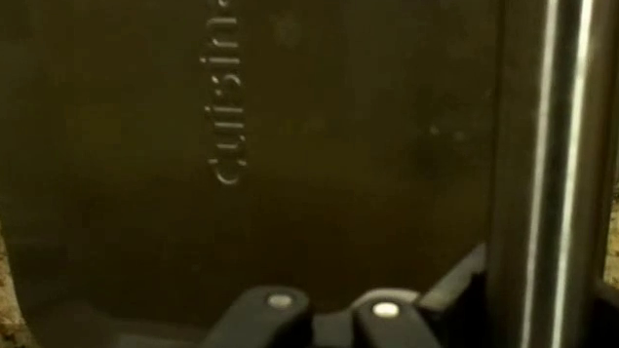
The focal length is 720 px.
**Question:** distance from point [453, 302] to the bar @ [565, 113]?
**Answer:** approximately 4 centimetres

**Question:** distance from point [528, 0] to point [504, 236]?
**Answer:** approximately 4 centimetres

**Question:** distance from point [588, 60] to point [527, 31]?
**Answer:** approximately 1 centimetre

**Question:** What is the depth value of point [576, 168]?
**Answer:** approximately 12 centimetres

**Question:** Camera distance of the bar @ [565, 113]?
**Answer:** approximately 12 centimetres

